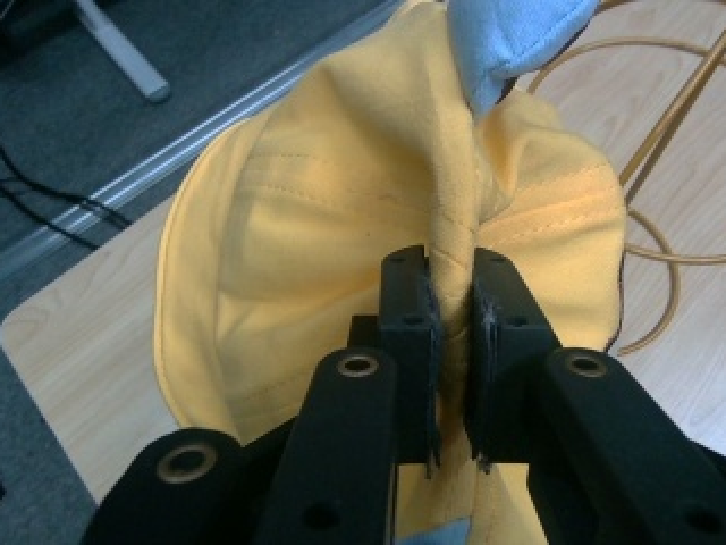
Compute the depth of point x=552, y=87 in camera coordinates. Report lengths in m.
Around 0.511 m.
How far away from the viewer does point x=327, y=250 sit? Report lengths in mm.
Around 144 mm.
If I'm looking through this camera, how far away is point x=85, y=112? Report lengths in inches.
Around 54.7 in.
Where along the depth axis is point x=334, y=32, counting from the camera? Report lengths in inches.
Around 56.1 in.
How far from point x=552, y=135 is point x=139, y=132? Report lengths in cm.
Around 139.1 cm.
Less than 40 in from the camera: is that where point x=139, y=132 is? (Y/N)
N.
